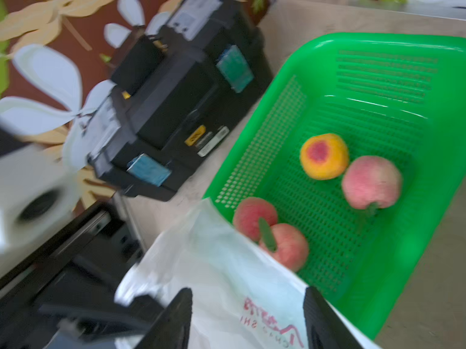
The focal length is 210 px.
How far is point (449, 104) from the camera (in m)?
0.267
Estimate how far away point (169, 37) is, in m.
0.399
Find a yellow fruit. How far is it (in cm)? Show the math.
Position in the image: (324, 150)
Edge pixels: (319, 135), (329, 178)
Apparent size = √((329 - 319)² + (178 - 135)²) = 44 px
True size ≈ 6.2 cm
Depth = focal length · true size / apparent size = 210 · 6.2 / 44 = 29.6 cm
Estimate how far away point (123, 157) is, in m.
0.385
